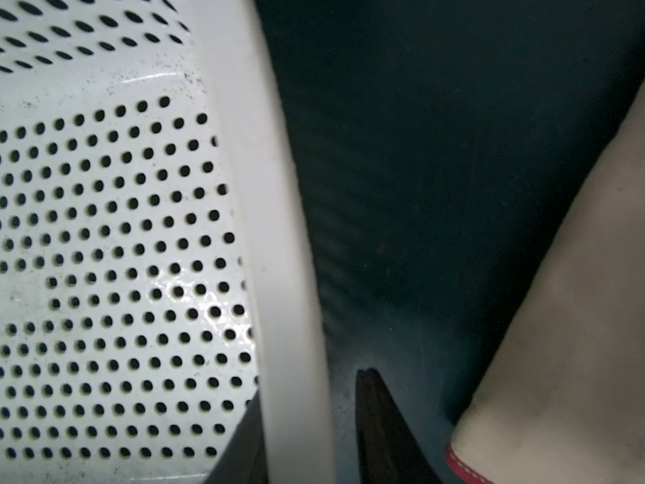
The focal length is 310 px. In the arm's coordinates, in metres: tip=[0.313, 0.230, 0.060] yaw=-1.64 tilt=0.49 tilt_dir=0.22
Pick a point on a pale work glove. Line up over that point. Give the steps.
Pale work glove: pixel (627, 277)
Spot straight below the gripper: (331, 332)
Offset right in the image ≈ 0.108 m
Offset up in the image ≈ 0.031 m
Image right, in the arm's axes = (cos(yaw), sin(yaw)) = (cos(-1.64), sin(-1.64)) = (-0.069, -0.998)
Image up, in the arm's axes = (-sin(yaw), cos(yaw)) = (0.998, -0.069)
Move = offset right * image right + offset up * image up = 0.108 * (-0.069, -0.998) + 0.031 * (0.998, -0.069) = (0.023, -0.110) m
Goal = tip + move = (0.313, 0.230) + (0.023, -0.110) = (0.336, 0.120) m
Length of the move = sqrt(0.023^2 + (-0.110)^2) = 0.112 m
Lined up to begin with (within 0.02 m)? 0.112 >= 0.02, so no
